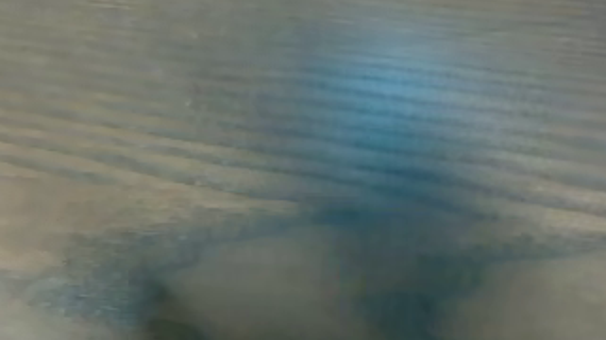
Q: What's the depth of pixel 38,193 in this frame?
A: 20.3 cm
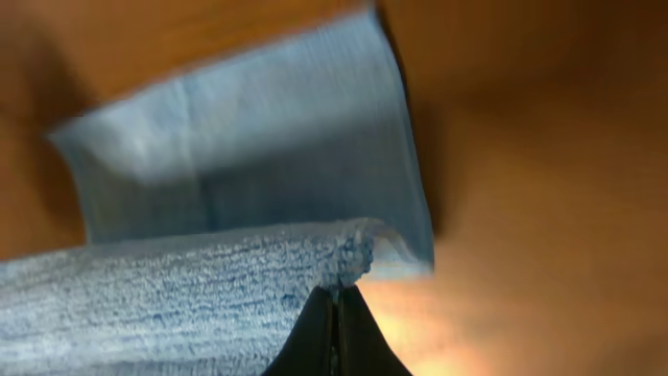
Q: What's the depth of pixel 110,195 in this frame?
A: 28.1 cm
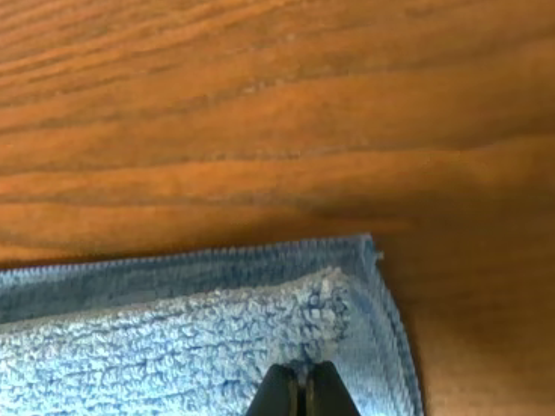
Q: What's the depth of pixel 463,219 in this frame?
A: 13.4 cm
